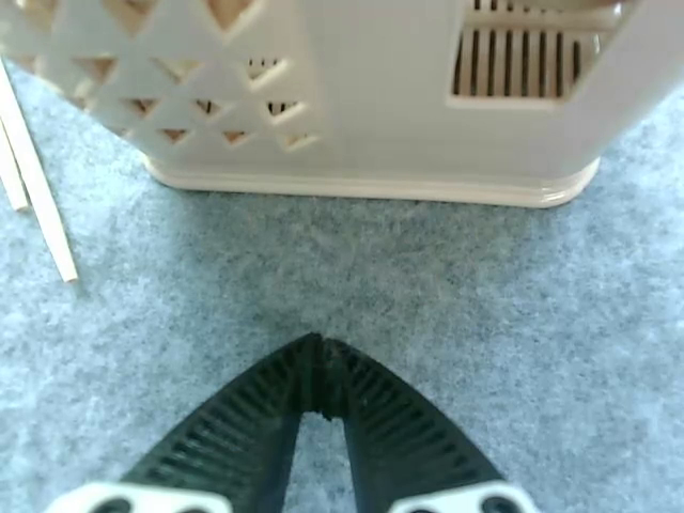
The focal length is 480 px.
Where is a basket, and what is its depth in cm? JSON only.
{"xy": [353, 106], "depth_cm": 9.9}
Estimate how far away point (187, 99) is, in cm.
10.3
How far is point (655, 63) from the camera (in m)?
0.078
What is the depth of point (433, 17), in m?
0.071
